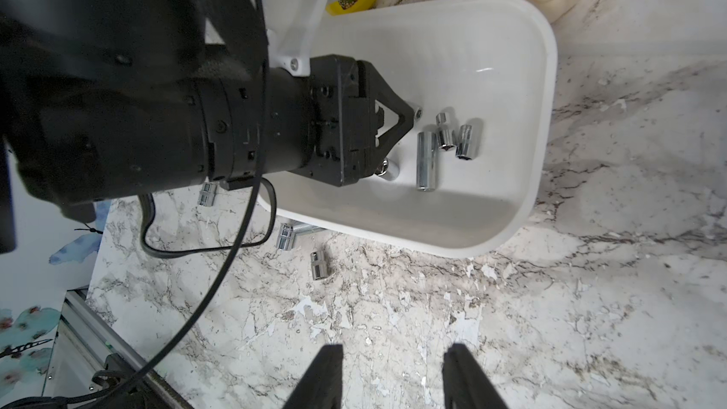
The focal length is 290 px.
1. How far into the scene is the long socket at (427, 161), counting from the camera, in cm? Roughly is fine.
Estimated at 25 centimeters.
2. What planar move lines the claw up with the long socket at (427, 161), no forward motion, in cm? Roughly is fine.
4 centimeters to the right and 0 centimeters up to line up with the long socket at (427, 161).
